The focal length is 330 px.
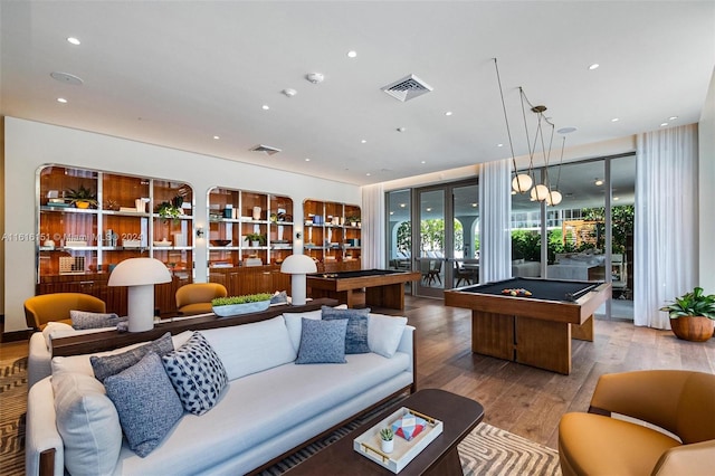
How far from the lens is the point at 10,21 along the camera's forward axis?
8.58 ft

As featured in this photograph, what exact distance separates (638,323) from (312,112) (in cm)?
638

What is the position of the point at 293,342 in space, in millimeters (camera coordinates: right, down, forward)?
(-564, 917, 2857)

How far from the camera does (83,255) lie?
5.51 meters

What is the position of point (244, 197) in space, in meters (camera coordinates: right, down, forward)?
(-2.67, -0.96, 7.66)

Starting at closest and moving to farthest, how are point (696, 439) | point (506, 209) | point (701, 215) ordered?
point (696, 439), point (701, 215), point (506, 209)

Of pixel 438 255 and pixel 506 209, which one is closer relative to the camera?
pixel 506 209

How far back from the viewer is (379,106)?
4.25m

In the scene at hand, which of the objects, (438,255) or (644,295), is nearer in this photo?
(644,295)

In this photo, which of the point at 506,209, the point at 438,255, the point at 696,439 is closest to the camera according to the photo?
the point at 696,439

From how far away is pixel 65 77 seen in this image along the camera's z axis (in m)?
3.52

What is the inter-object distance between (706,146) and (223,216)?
846 centimetres

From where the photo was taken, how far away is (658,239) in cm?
539

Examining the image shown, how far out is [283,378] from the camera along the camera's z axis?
243 cm

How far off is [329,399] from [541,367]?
9.30 feet

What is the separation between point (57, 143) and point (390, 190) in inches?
289

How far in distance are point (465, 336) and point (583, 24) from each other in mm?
4034

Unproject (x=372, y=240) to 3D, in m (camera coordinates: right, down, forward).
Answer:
(0.46, 0.08, 9.87)

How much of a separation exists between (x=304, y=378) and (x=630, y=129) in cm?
617

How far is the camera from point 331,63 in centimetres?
324

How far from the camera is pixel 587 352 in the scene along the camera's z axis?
4254 millimetres

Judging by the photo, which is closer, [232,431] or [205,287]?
[232,431]

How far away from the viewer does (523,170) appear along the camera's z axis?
716 centimetres
